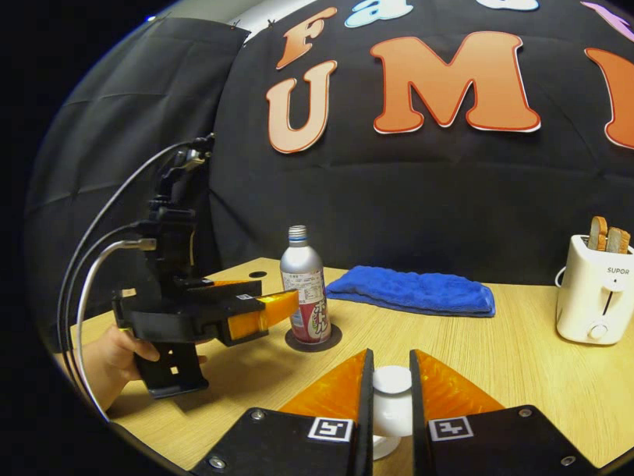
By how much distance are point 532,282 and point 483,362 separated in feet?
1.023

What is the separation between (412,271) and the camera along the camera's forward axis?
577mm

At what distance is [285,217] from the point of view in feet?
2.579

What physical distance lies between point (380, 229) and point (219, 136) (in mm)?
904

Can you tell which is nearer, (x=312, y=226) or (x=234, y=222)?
(x=312, y=226)

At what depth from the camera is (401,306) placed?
0.442 meters

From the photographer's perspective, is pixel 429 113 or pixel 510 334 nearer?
pixel 510 334

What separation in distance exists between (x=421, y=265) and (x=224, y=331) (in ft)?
1.633

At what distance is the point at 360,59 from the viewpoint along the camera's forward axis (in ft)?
1.653

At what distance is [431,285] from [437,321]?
120 mm

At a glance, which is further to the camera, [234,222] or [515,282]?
[234,222]

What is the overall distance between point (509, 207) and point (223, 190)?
1.017 meters

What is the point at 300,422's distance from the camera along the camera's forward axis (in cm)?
6.9

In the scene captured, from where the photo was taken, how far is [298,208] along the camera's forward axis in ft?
2.443

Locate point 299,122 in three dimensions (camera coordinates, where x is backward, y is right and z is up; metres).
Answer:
(-0.683, -0.074, 0.391)

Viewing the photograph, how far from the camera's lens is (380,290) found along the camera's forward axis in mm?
474

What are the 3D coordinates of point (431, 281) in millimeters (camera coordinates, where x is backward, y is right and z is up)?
(-501, 250, -111)

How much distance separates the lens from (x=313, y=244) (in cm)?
74.5

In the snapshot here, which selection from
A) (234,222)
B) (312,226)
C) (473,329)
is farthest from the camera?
(234,222)

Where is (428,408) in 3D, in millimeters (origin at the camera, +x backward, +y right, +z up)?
(-73, 40, -82)

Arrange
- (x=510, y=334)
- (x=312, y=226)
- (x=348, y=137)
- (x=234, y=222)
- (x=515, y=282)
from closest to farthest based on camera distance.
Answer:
(x=510, y=334) < (x=515, y=282) < (x=348, y=137) < (x=312, y=226) < (x=234, y=222)

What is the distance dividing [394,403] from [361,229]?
1.829 feet

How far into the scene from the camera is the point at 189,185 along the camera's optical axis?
3.154 feet
